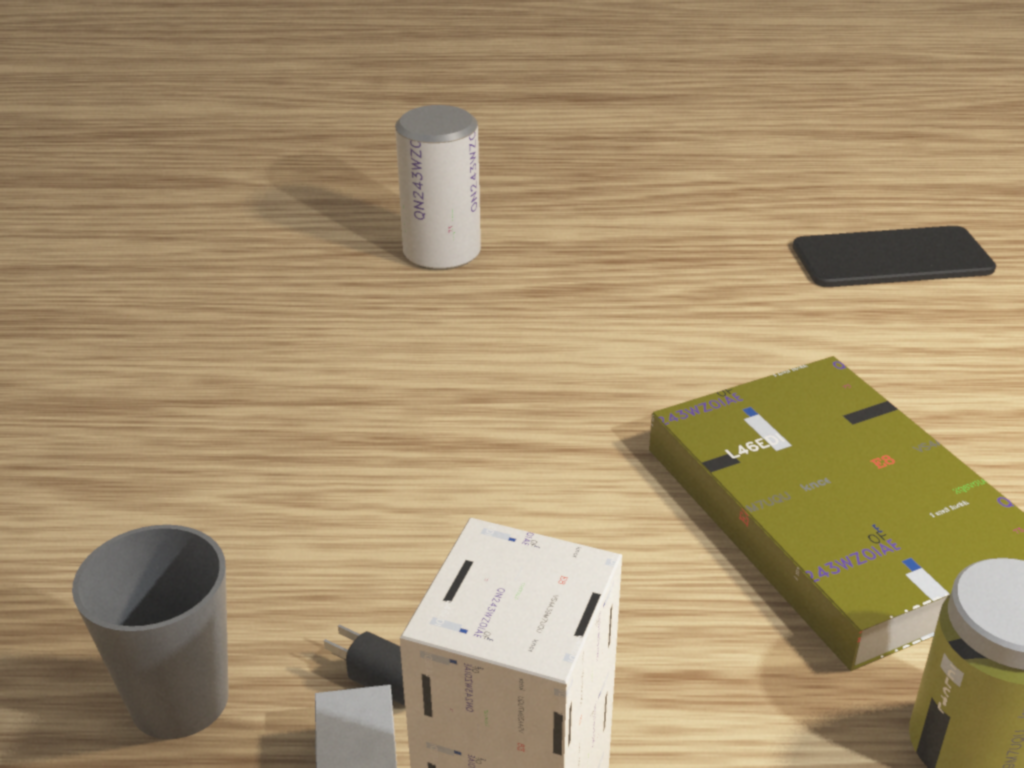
Find the true width of the can. Approximately 2.5 inches.
In the actual world, the plug at (371, 661) is how far from the can at (439, 186)? Approximately 17.7 inches.
Give the true size of the can along its longest axis. Approximately 5.2 inches.
